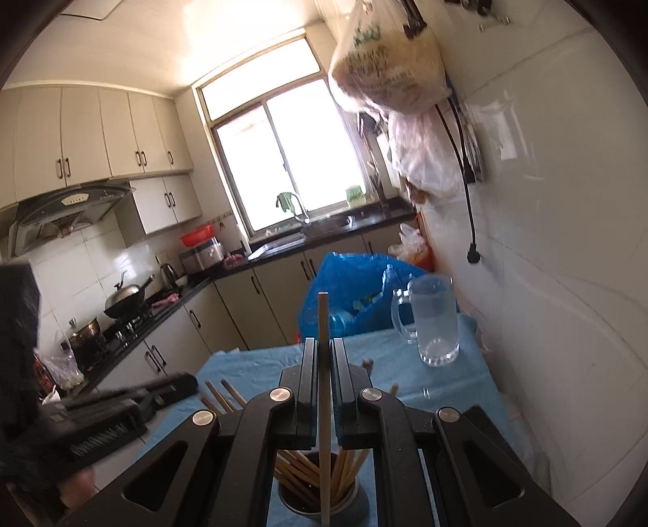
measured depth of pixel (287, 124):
1.8 m
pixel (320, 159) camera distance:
1.9 m
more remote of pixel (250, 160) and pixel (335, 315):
pixel (250, 160)
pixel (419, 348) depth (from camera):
0.4 m
